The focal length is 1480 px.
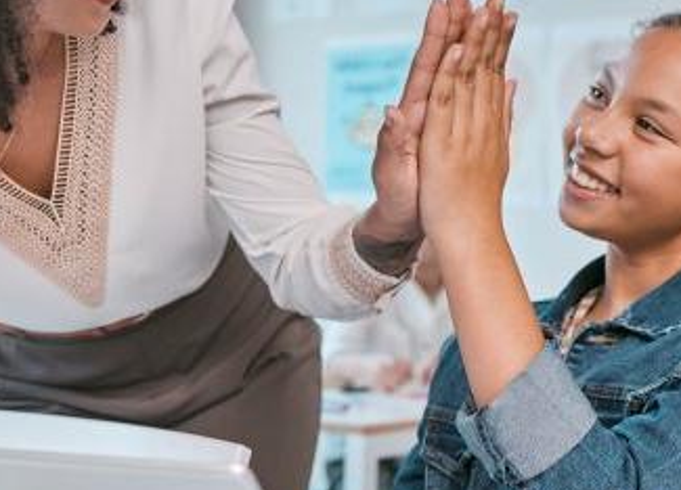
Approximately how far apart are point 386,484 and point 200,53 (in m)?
1.97

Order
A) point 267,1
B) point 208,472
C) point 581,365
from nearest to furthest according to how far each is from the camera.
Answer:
point 208,472
point 581,365
point 267,1

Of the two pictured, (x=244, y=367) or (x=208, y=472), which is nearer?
(x=208, y=472)

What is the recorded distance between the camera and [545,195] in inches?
161

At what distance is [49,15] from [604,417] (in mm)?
569

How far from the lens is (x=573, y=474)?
1029mm

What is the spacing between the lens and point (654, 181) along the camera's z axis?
1.27 metres

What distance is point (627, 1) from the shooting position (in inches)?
155

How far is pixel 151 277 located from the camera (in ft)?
4.74

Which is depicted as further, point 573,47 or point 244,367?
point 573,47

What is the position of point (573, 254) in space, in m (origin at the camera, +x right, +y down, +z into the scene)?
(0.63, 0.03, 4.01)

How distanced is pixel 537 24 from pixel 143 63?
2861 millimetres

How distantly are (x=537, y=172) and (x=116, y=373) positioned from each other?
271 centimetres

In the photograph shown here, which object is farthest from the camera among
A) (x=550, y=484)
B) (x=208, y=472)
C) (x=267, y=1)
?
(x=267, y=1)

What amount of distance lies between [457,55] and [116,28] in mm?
377

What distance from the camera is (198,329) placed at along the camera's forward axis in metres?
1.56

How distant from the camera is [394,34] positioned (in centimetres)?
442

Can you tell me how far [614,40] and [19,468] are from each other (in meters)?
3.29

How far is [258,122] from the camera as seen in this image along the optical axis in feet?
4.71

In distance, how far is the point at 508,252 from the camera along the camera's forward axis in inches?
42.7

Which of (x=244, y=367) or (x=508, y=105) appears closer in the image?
(x=508, y=105)

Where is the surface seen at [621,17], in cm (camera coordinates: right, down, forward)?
(75, -60, 394)

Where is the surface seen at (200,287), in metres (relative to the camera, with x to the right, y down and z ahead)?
(-0.15, 0.05, 1.55)
